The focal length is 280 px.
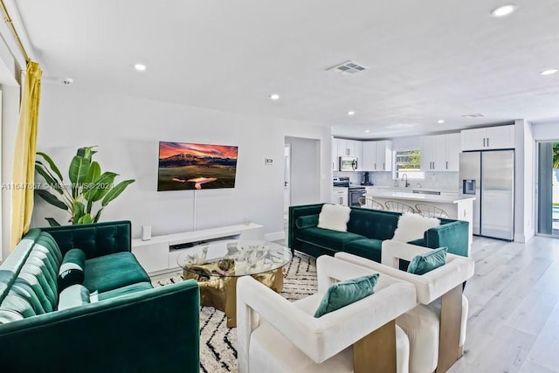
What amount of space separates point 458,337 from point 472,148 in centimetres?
546

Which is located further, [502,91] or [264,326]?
[502,91]

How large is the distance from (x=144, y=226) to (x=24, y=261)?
215cm

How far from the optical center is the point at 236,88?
361 cm

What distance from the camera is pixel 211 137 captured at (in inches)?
189

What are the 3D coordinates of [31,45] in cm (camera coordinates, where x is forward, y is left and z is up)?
(243, 213, 121)

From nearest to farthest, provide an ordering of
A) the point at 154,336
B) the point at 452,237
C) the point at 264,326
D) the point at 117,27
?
1. the point at 154,336
2. the point at 264,326
3. the point at 117,27
4. the point at 452,237

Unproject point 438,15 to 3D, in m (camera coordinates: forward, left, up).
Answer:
(1.92, -1.08, 1.16)

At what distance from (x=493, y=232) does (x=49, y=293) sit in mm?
7205

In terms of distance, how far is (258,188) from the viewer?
17.7 ft

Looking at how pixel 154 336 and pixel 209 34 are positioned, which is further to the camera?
pixel 209 34

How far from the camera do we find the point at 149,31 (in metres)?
2.16

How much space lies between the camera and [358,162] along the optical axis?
29.1ft

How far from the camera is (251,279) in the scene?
1.82 metres

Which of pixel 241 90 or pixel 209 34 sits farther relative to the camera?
pixel 241 90

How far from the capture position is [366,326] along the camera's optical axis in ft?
4.64

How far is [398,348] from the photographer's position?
5.36ft

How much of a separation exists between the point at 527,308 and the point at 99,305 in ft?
12.5

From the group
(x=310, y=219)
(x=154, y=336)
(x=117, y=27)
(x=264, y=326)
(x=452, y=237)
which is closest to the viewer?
(x=154, y=336)

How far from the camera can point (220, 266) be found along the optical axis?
291 cm

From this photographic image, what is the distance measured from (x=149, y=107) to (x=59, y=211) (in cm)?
183

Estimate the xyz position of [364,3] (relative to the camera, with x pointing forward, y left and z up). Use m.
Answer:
(1.79, -0.54, 1.16)

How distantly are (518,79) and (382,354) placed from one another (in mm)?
3424
